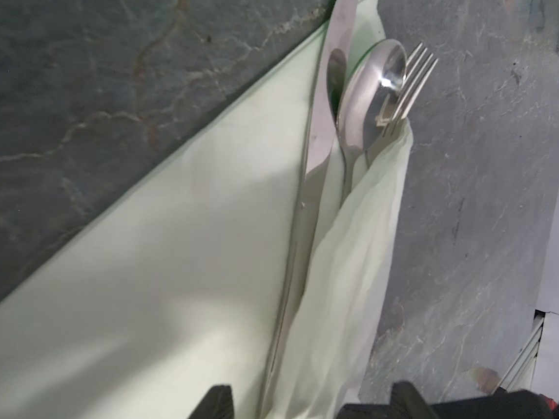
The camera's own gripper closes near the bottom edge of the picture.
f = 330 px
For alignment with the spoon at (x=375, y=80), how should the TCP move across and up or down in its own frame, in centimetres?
3.2 to the right / 7.4 up
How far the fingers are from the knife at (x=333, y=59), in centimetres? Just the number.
11.8
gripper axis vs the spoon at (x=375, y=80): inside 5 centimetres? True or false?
False
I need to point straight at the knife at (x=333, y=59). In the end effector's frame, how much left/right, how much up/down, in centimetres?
1.4 to the right / 8.1 up
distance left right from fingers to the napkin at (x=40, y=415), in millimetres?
69 to the left
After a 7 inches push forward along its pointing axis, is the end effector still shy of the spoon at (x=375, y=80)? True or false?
False
